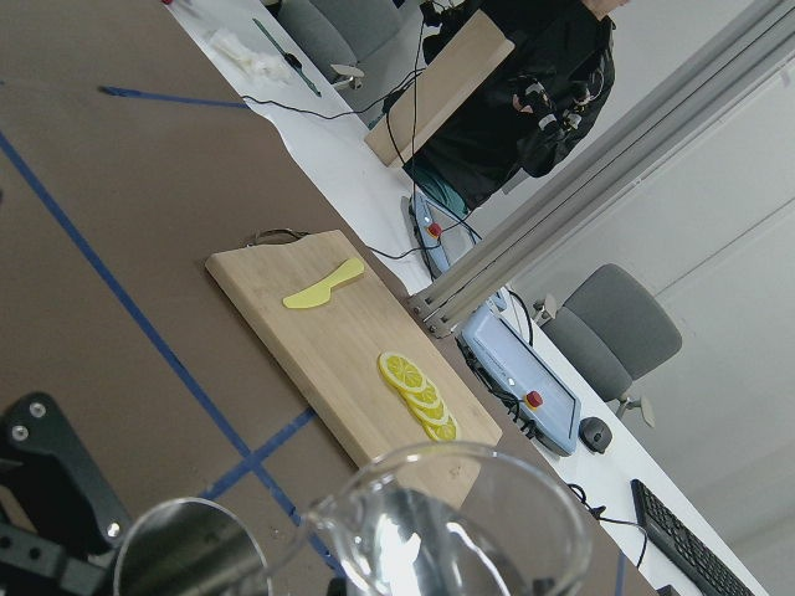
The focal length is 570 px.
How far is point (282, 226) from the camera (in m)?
0.680
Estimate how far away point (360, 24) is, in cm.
237.5
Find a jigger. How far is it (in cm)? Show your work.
Position in the image: (186, 549)
Opposite edges: (118, 546), (258, 546)
Span in the image = 258 - 118 = 140 px
True span ≈ 4.9 cm
Depth = focal length · true span / span in the image = 570 · 4.9 / 140 = 19.9 cm
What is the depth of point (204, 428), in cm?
42.4
